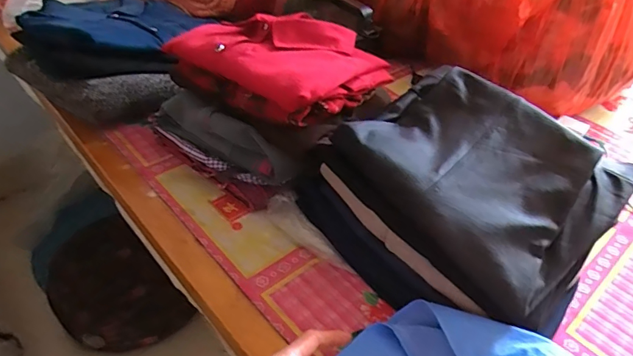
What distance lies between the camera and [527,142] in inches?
20.33

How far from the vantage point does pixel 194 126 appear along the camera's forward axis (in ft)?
2.16

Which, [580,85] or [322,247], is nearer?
[322,247]

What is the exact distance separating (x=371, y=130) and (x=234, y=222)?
0.22 meters

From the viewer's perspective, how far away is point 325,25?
0.63 metres

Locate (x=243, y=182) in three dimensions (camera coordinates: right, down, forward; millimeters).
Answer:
(-99, 6, 618)

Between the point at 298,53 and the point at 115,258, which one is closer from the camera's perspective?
the point at 298,53

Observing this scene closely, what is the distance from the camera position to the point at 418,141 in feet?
1.73

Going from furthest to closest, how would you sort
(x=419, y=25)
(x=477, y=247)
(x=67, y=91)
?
(x=419, y=25) → (x=67, y=91) → (x=477, y=247)

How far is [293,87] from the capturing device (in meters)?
0.53

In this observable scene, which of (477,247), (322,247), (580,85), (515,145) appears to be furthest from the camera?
(580,85)

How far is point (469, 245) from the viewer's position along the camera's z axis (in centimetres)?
45.4

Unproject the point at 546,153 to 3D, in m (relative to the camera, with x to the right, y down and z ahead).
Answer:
(0.260, -0.027, 0.509)

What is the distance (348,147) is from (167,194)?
27.6 centimetres

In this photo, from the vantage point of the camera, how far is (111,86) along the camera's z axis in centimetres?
67.8

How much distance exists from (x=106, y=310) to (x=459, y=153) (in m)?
0.93

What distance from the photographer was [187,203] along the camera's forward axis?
2.035 feet

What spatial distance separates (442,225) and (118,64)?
0.55m

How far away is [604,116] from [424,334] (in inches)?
26.55

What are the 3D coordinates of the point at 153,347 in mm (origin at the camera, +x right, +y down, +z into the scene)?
(-388, 404, 1102)

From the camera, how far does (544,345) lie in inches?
17.40

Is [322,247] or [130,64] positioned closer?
[322,247]

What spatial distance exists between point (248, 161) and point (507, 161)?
32.1 cm
